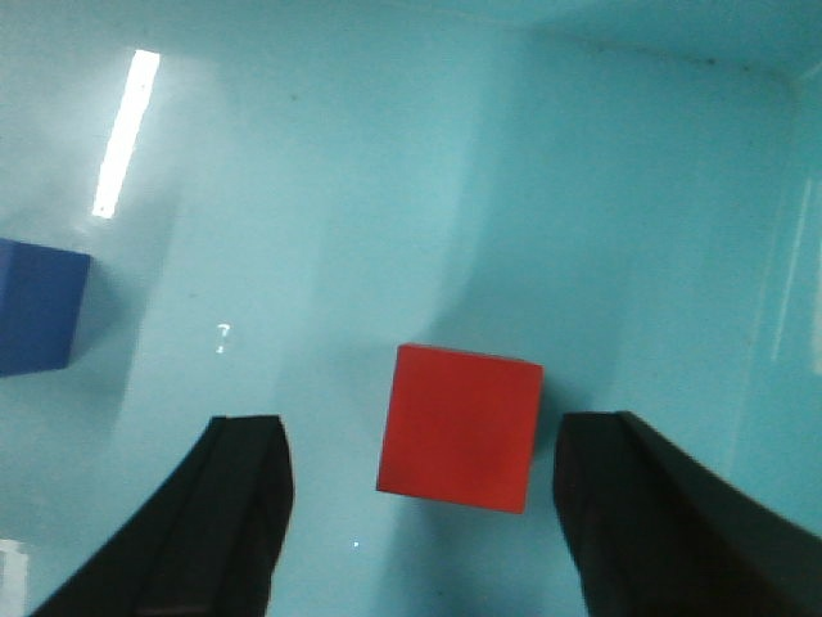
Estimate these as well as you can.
Set the gripper width for the red cube located at (460, 428): how wide is it, in inches? Leave out the unit. 1.5
how far away is the red cube located at (460, 428) from the camera in this shot
Use inches. Leave out the unit. 6.2
please estimate depth for the blue cube located at (39, 305)
Use inches. Leave out the unit. 6.9
